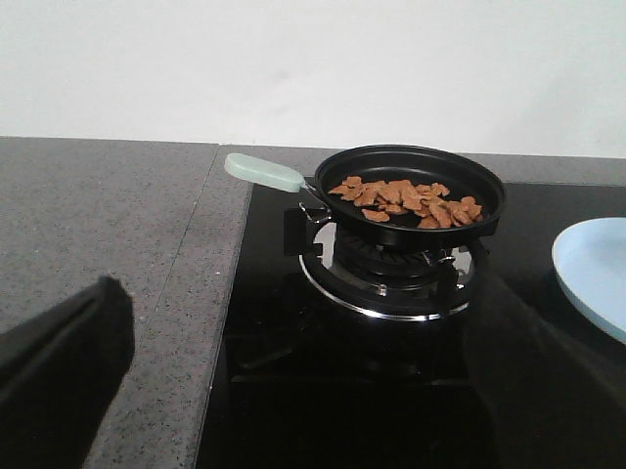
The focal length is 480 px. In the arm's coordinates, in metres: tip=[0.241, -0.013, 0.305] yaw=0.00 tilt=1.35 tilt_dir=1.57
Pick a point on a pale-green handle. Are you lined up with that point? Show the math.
Pale-green handle: at (248, 168)
Spot straight below the gripper: below the picture
Error right in the picture ≈ -0.045 m
Error up in the picture ≈ 0.249 m
Picture right, in the arm's axes = (cos(yaw), sin(yaw)) = (cos(0.00), sin(0.00)) = (1.000, 0.000)
Picture up, in the arm's axes = (-sin(yaw), cos(yaw)) = (0.000, 1.000)
Move = error right × picture right + error up × picture up = -0.045 × (1.000, 0.000) + 0.249 × (0.000, 1.000) = (-0.045, 0.249) m
Target = tip + move = (0.241, -0.013) + (-0.045, 0.249) = (0.196, 0.236) m
Length of the move = √((-0.045)² + 0.249²) = 0.253 m
Lined up (within 0.02 m)? 0.253 ≥ 0.02, so no
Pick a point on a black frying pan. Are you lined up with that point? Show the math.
Black frying pan: at (421, 165)
Spot straight below the gripper: below the picture
Error right in the picture ≈ 0.116 m
Error up in the picture ≈ 0.357 m
Picture right, in the arm's axes = (cos(yaw), sin(yaw)) = (cos(0.00), sin(0.00)) = (1.000, 0.000)
Picture up, in the arm's axes = (-sin(yaw), cos(yaw)) = (0.000, 1.000)
Move = error right × picture right + error up × picture up = 0.116 × (1.000, 0.000) + 0.357 × (0.000, 1.000) = (0.116, 0.357) m
Target = tip + move = (0.241, -0.013) + (0.116, 0.357) = (0.357, 0.344) m
Length of the move = √(0.116² + 0.357²) = 0.375 m
Lined up (within 0.02 m)? 0.375 ≥ 0.02, so no
